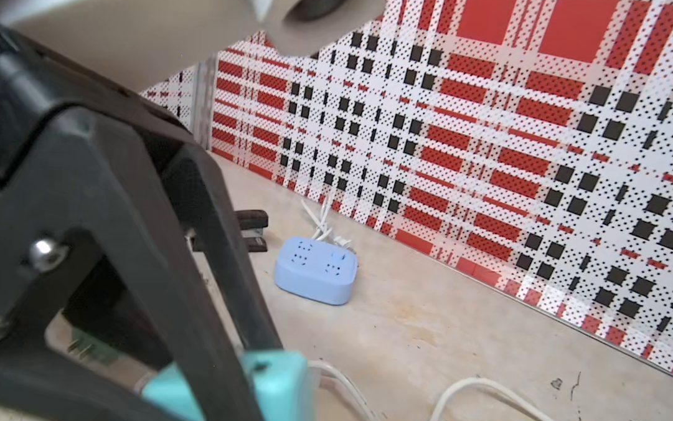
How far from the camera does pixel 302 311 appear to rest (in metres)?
0.47

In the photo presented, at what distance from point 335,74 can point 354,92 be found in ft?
0.16

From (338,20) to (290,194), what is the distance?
2.250 feet

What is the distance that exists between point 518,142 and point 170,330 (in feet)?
2.13

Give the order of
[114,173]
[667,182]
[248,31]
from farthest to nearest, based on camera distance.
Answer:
[667,182]
[248,31]
[114,173]

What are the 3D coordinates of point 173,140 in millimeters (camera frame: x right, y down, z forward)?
(-48, -19, 119)

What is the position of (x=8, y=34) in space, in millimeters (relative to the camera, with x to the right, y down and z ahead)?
(-67, -33, 80)

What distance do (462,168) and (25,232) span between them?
0.68m

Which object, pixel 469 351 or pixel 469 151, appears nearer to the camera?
pixel 469 351

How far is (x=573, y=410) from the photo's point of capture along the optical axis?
1.428 ft

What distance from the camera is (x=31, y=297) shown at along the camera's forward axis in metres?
0.08

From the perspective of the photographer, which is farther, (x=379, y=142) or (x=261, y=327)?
(x=379, y=142)

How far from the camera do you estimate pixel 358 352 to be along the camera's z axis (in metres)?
0.43

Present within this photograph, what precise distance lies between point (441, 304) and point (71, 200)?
1.733 ft

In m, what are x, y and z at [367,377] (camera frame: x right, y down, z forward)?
(0.027, 0.150, 0.396)

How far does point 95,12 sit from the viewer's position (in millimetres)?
92

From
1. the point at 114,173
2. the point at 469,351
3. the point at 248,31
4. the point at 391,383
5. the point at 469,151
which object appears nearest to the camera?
the point at 114,173

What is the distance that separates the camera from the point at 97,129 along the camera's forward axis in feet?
0.25

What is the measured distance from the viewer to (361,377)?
394 mm

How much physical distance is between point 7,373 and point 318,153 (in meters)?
0.76

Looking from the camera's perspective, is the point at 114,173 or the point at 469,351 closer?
the point at 114,173

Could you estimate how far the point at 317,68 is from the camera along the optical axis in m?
0.79

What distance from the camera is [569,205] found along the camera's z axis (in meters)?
0.63
